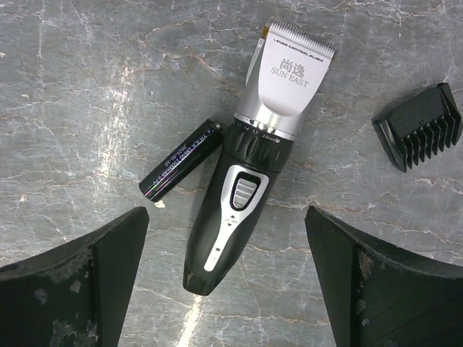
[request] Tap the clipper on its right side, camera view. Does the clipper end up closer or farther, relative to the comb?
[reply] farther
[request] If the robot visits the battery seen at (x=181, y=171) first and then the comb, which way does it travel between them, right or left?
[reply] right
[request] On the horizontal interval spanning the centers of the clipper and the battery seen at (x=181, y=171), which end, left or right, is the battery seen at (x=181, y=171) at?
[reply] left
